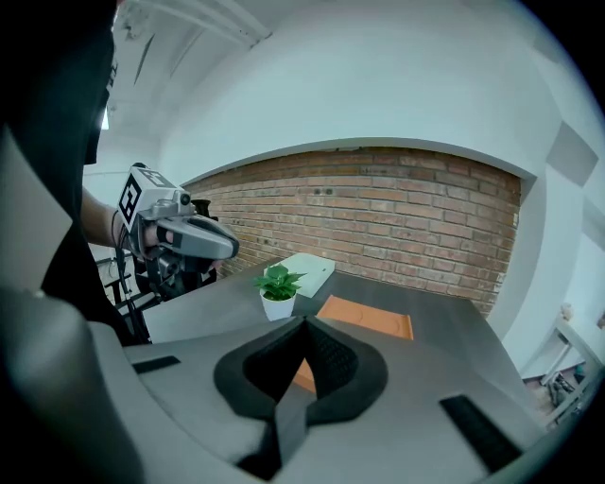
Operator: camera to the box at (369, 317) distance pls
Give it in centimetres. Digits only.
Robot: 35.6
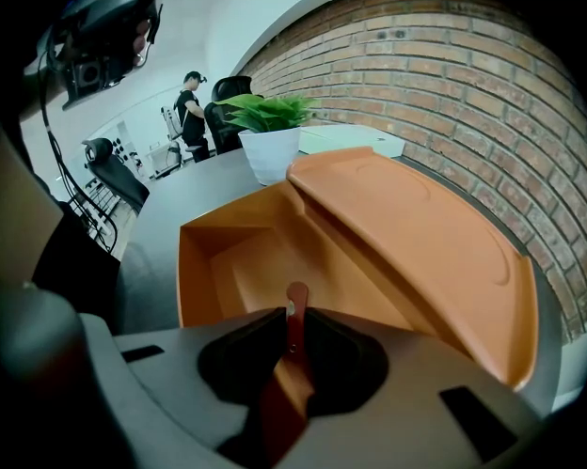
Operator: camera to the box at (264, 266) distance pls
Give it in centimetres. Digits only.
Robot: 14.8
